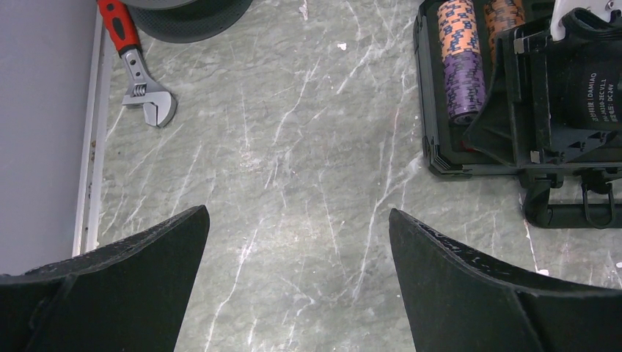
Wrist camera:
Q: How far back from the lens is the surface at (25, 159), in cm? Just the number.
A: 36.9
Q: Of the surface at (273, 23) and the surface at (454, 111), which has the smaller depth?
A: surface at (454, 111)
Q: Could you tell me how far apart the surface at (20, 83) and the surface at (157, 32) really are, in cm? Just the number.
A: 17.4
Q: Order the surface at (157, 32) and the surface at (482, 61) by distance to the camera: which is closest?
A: surface at (482, 61)
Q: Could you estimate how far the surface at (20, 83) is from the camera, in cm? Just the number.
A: 37.4
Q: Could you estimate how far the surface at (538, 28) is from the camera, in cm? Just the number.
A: 20.9
